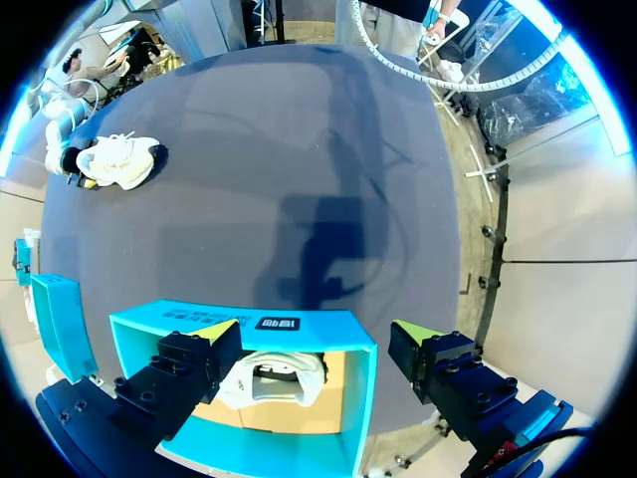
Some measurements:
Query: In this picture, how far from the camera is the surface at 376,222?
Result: 34.9 cm or so.
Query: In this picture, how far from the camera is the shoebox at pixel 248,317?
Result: 28.4 cm or so.
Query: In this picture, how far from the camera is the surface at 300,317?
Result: 29.6 cm or so.
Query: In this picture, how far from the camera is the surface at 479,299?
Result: 116.1 cm or so.
